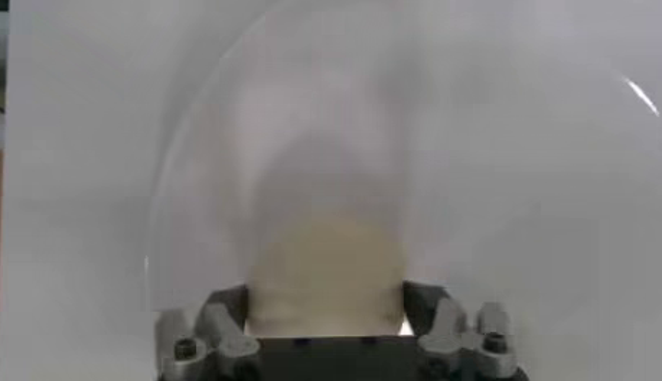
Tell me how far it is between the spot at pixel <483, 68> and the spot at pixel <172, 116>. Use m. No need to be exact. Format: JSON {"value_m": 0.16}
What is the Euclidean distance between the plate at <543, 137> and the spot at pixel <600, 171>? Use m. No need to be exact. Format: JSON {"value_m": 0.03}
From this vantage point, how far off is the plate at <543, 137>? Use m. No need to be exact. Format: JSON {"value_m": 0.24}
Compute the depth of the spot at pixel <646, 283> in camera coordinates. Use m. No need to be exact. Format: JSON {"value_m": 0.24}
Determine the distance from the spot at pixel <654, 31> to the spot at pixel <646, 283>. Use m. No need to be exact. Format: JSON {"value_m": 0.12}
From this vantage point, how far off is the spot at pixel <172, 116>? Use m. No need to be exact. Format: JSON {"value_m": 0.25}
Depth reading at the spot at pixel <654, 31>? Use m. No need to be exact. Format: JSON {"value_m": 0.23}
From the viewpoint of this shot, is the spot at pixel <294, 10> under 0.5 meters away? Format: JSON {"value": true}
